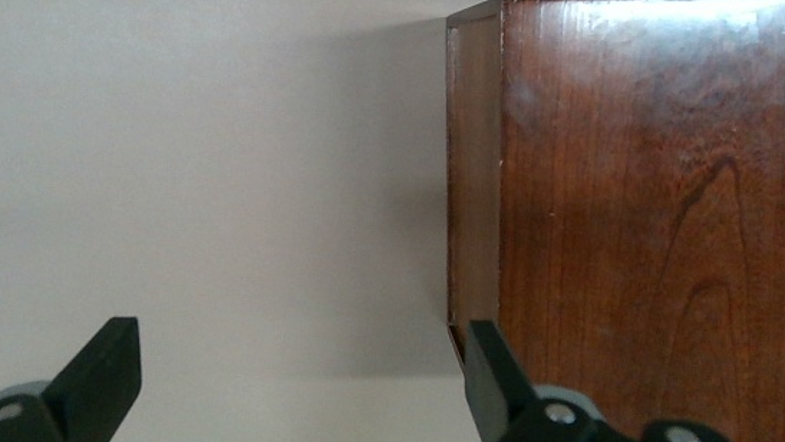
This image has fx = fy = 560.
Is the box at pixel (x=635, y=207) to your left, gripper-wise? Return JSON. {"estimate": false}
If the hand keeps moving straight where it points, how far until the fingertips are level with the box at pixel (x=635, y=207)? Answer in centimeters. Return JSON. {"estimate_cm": 22.7}
